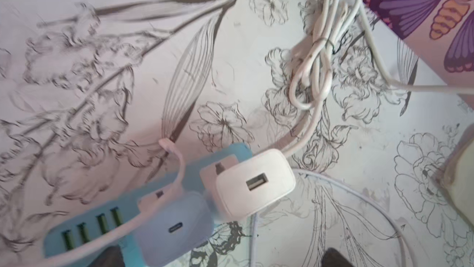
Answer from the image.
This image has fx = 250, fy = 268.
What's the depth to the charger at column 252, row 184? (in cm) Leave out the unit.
14.0
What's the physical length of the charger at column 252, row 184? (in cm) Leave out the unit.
4.8
